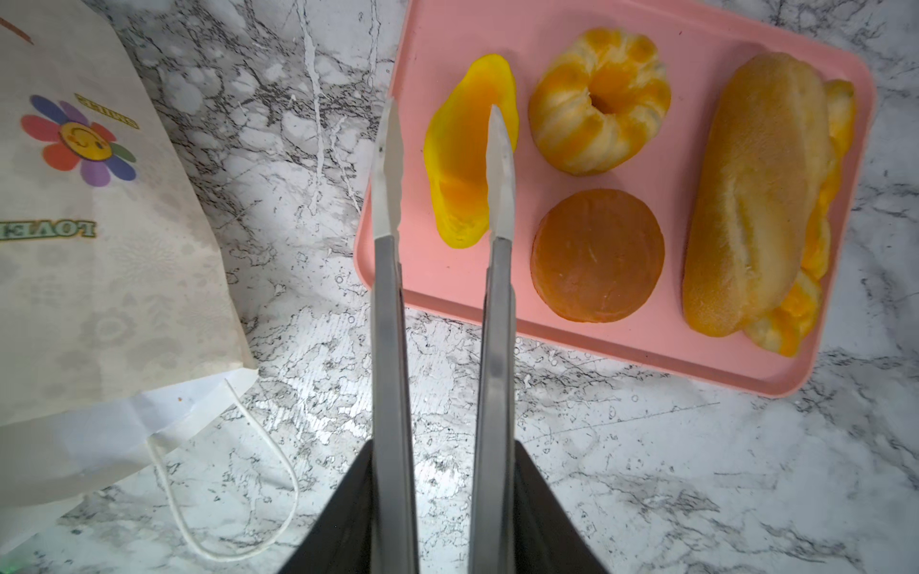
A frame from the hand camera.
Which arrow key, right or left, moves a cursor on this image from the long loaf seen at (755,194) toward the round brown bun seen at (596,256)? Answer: left
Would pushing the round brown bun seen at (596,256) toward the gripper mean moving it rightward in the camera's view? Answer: no
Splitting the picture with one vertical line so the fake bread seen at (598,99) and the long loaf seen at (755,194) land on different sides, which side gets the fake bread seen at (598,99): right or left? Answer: left
